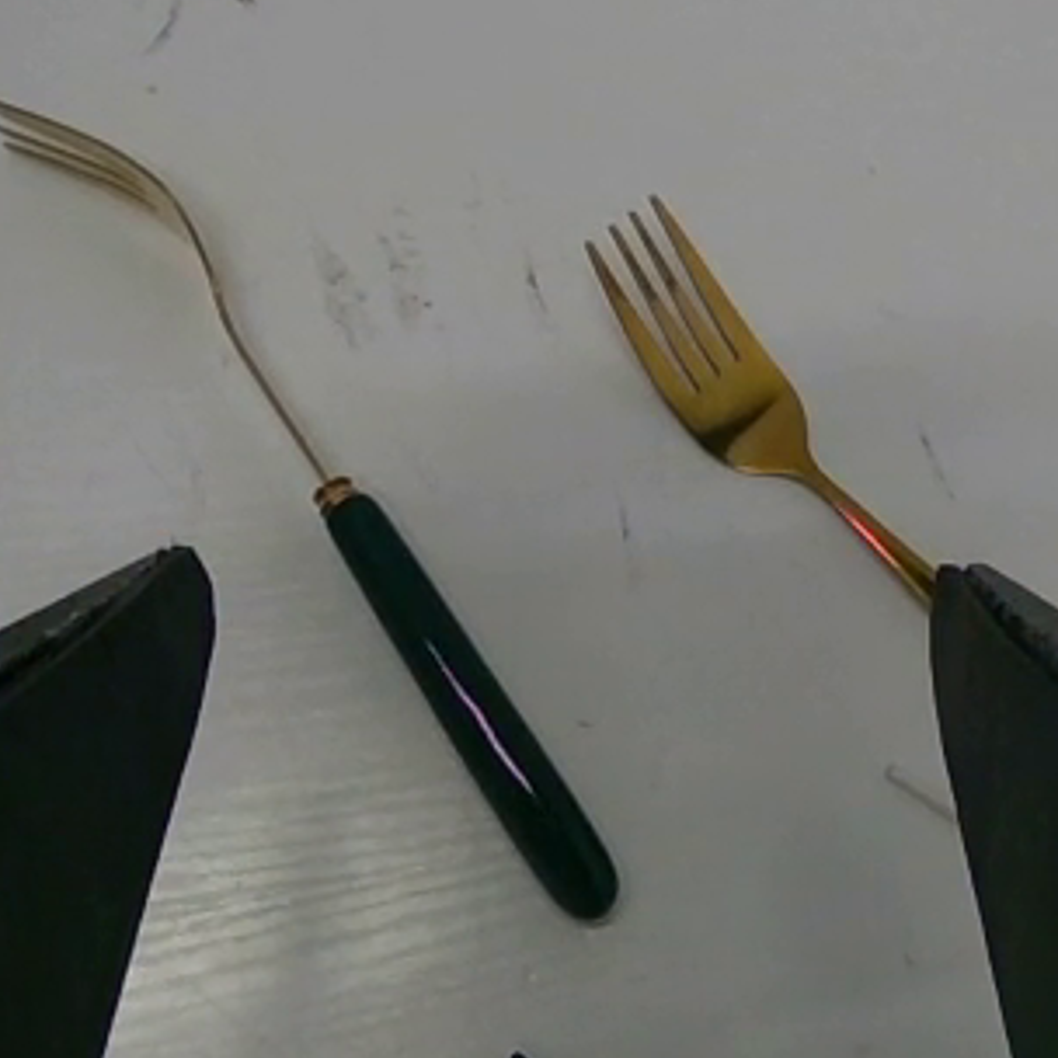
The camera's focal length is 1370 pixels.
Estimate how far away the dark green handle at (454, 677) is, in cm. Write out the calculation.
True size ≈ 8.8 cm
Opposite edges: (333, 484), (605, 918)
Apparent size = √((605 - 333)² + (918 - 484)²) = 512 px
Distance from the camera = focal length · true size / apparent size = 1370 · 8.8 / 512 = 23.5 cm
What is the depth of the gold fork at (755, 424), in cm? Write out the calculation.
True size ≈ 2.1 cm
Opposite edges: (713, 455), (795, 396)
Apparent size = √((795 - 713)² + (455 - 396)²) = 101 px
Distance from the camera = focal length · true size / apparent size = 1370 · 2.1 / 101 = 28.5 cm
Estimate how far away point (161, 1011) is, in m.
0.216
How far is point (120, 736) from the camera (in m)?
0.126
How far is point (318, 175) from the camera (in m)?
0.281
